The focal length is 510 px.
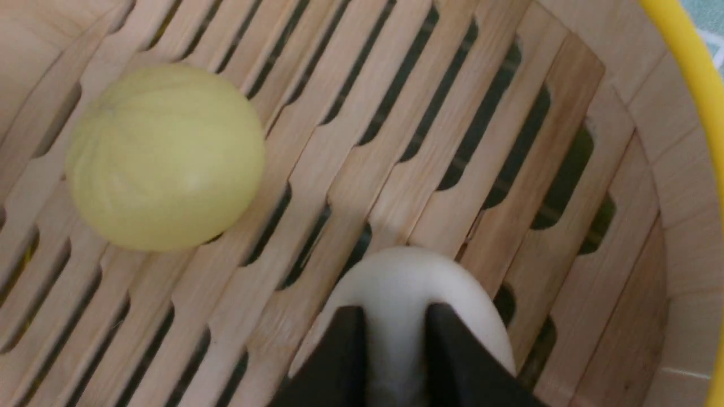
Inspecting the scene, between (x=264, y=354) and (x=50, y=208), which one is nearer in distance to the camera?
(x=264, y=354)

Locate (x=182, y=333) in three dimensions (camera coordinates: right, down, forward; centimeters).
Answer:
(-5.9, 3.8, 16.1)

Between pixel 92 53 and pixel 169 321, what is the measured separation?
10.1 cm

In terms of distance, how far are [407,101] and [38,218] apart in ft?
0.431

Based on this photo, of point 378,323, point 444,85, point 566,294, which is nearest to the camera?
point 378,323

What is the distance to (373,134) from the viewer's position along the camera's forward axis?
16.9 cm

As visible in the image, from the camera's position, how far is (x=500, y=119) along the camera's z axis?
0.161 m

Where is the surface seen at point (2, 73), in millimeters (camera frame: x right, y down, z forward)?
(-127, -48, 175)

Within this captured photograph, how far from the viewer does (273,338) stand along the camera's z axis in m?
0.156

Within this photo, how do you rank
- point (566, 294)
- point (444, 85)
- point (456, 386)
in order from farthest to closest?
point (444, 85), point (566, 294), point (456, 386)

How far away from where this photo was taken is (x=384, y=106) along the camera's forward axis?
170mm

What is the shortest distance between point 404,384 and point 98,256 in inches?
4.75

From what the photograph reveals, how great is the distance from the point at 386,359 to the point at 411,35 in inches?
4.34

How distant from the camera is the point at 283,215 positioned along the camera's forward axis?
0.166m

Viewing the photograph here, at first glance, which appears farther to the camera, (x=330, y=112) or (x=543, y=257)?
(x=330, y=112)

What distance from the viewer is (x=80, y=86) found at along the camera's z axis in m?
0.185

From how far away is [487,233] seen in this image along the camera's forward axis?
0.499 feet

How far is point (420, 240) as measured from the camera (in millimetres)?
156

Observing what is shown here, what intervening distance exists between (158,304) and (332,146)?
76mm

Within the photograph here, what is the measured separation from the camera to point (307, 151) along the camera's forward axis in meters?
0.170

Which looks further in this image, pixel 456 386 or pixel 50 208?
pixel 50 208

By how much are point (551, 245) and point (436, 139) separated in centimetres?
4.7

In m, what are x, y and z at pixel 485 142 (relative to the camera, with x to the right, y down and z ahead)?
(0.035, -0.022, 0.160)
